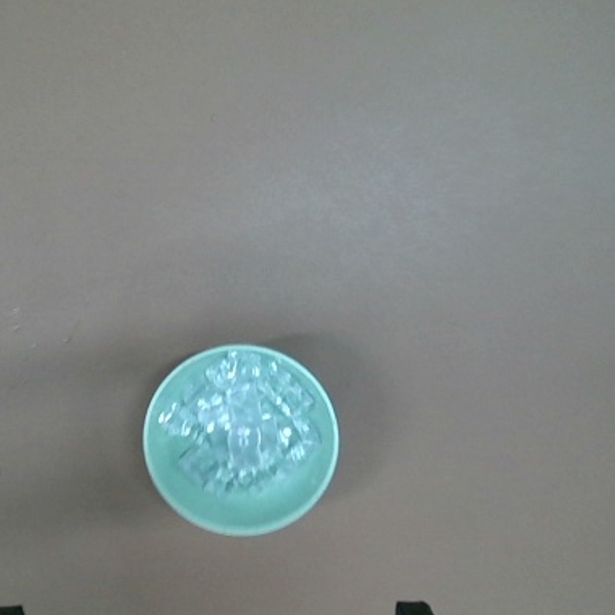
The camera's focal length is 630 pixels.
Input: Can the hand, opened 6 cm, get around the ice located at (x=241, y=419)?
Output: No.
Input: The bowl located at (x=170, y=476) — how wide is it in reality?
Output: About 13.6 cm.
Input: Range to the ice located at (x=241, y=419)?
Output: About 45.6 cm.
